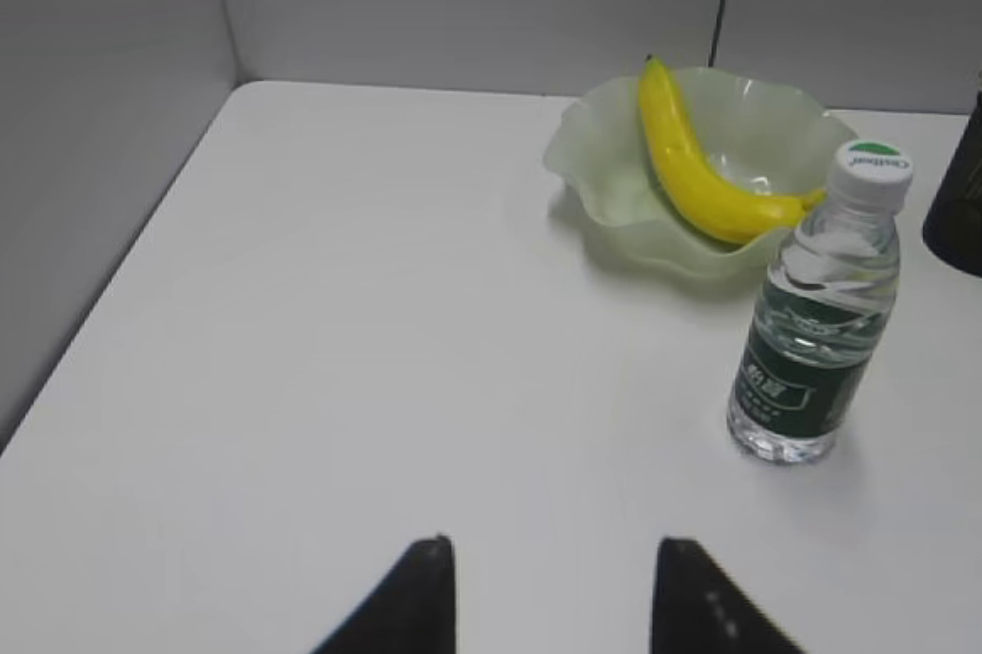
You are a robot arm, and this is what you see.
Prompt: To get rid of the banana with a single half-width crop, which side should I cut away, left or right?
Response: right

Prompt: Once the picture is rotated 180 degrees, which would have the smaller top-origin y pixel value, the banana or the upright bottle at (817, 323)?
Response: the upright bottle

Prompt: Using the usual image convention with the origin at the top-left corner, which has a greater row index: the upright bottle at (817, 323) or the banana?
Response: the upright bottle

